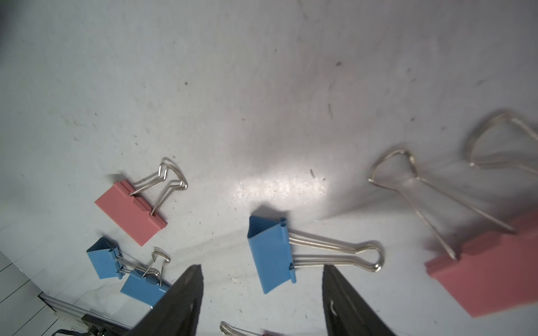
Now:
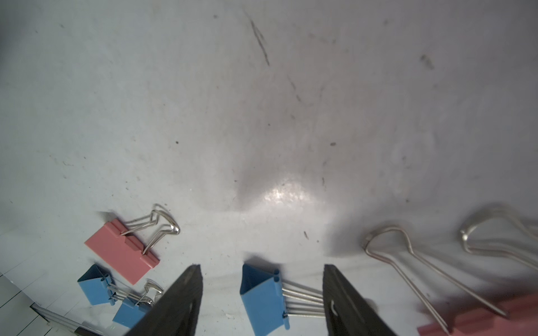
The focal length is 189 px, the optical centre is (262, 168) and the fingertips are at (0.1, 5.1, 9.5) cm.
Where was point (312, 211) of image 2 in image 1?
[318, 144]
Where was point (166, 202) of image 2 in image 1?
[174, 154]
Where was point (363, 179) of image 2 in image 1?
[369, 100]
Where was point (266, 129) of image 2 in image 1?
[273, 55]
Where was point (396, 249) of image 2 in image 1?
[403, 177]
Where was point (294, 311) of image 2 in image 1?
[300, 263]
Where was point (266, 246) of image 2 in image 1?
[273, 192]
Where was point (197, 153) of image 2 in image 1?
[206, 93]
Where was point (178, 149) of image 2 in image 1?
[187, 90]
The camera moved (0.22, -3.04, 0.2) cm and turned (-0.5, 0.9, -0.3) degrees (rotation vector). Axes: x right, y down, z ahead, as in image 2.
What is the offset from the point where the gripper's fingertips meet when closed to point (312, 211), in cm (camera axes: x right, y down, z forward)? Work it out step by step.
Match in image 1: (318, 144)
Lens distortion: small
Corrected for the turn = (318, 144) rotated by (0.5, -0.9, 0.3) degrees = (315, 143)
Shift in y = 143 - 211 = -68 px
Pixels from centre = 143 - 168 = -25 px
Depth = (focal length * move down - pixels from centre * move ahead) / shift = (189 * (-3.04) - (-25) * 0.2) / (-68) = (-574.56 - (-5)) / (-68) = -569.56 / (-68) = 8.4 cm
Right of the camera = (x - centre x) * depth / focal length = (312 - 262) * 8.4 / 189 = 2.2 cm
Down from the camera = (y - centre y) * depth / focal length = (211 - 168) * 8.4 / 189 = 1.9 cm
Offset = (right, down, depth) - fingertips = (2.2, 1.9, 8.4) - (0.1, 5.1, 9.5) = (2.1, -3.2, -1.1) cm
Would closing now pinch that exact spot? no
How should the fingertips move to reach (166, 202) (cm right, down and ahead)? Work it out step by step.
Match in image 1: (174, 154)
Lens distortion: small
Corrected for the turn = (174, 154) rotated by (0.5, -0.9, 0.3) degrees = (170, 152)
Shift in y = 152 - 202 = -50 px
Pixels from centre = 152 - 168 = -16 px
Depth = (focal length * move down - pixels from centre * move ahead) / shift = (189 * (-3.04) - (-16) * 0.2) / (-50) = (-574.56 - (-3.2)) / (-50) = -571.36 / (-50) = 11.4 cm
Right of the camera ~ -5.8 cm
Down from the camera ~ 1.9 cm
Offset = (right, down, depth) - fingertips = (-5.8, 1.9, 11.4) - (0.1, 5.1, 9.5) = (-5.9, -3.2, 1.9) cm
Would closing now pinch that exact spot? no
